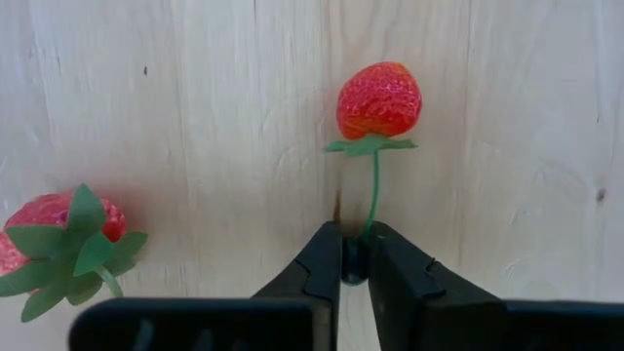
From this vantage point, how far off is the spot at pixel x=19, y=144 (cm)? Number only.
Answer: 10.1
Distance of the spot at pixel x=241, y=39 from the lens (cm)? Number only.
Answer: 9.4
Seen from the camera, which is farther off, the spot at pixel x=321, y=289 or the spot at pixel x=184, y=17?
Answer: spot at pixel x=184, y=17
the camera and the spot at pixel x=579, y=90 less than 22 centimeters apart?
Answer: Yes
